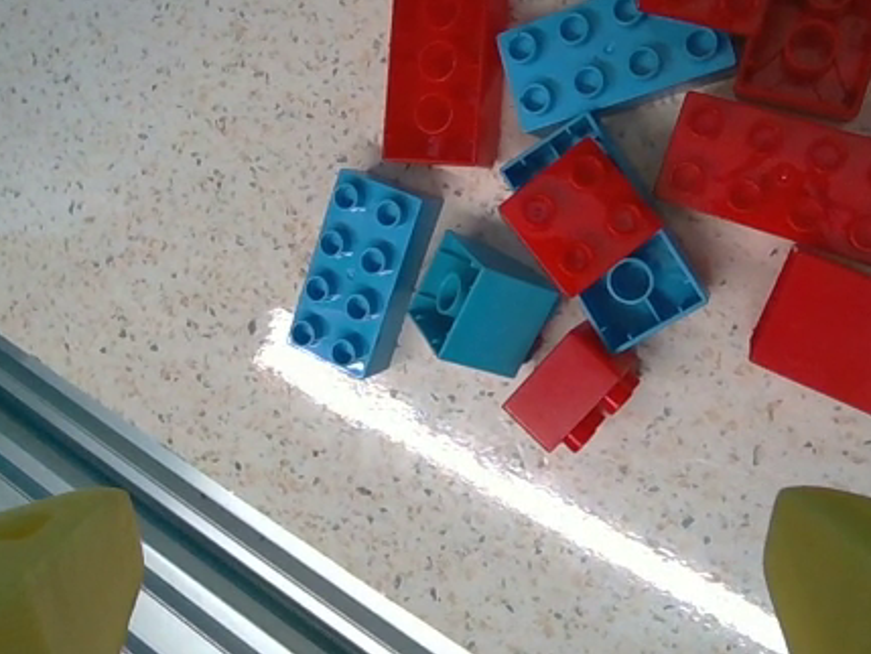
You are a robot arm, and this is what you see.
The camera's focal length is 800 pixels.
Using top-left origin pixel coordinates, which of the small red brick @ [595, 386] or the blue two-by-four brick @ [364, 271] has the minimum vertical coordinate?
the blue two-by-four brick

After trading the spots of the blue two-by-four brick @ [364, 271] and the small red brick @ [595, 386], which way would the small red brick @ [595, 386] have moved in the picture, right or left?
left

Is pulling the blue two-by-four brick @ [364, 271] to the right in the photo a way to move it away from the small red brick @ [595, 386]?
no

